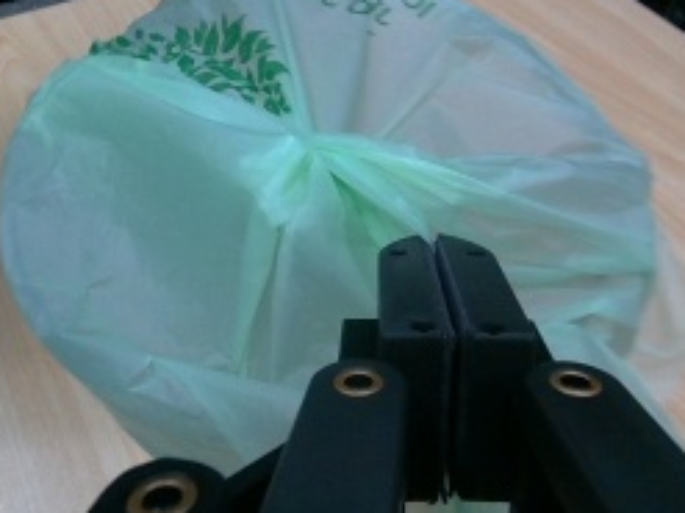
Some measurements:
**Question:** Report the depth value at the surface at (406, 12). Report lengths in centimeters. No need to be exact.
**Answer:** 19 centimeters, roughly.

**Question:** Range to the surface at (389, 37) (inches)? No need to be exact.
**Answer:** Roughly 8 inches from the viewpoint.

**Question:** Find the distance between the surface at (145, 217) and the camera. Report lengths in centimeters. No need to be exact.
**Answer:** Looks like 15 centimeters.

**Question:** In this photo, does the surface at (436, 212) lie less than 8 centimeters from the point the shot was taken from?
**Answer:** no

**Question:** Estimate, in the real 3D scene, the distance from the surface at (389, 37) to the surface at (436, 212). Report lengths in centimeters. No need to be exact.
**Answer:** About 7 centimeters.

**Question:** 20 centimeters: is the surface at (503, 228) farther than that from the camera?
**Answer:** no

